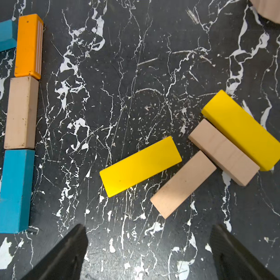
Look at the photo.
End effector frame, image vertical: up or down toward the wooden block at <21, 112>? up
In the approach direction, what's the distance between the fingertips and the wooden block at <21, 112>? about 129 mm
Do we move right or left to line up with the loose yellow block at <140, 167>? left
